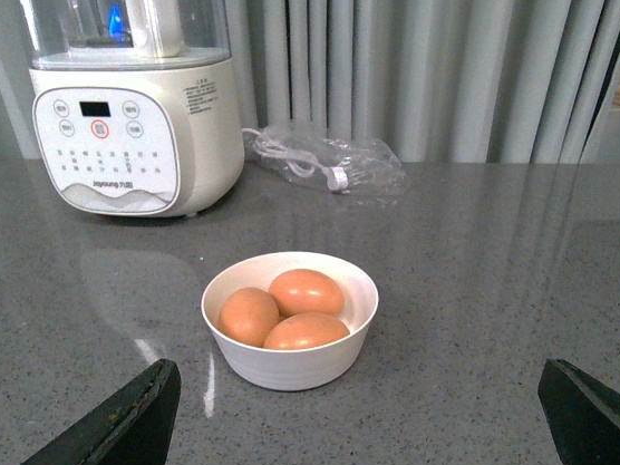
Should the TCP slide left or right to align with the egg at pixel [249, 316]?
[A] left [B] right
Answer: A
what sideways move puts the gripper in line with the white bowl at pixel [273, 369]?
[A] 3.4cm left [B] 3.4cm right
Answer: A
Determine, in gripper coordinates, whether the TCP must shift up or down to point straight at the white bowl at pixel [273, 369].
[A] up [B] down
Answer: B
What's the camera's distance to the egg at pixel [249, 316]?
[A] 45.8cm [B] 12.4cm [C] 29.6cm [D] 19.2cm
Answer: C
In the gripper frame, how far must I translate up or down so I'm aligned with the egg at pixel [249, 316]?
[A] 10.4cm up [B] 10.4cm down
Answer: B
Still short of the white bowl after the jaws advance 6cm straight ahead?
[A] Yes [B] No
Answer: A
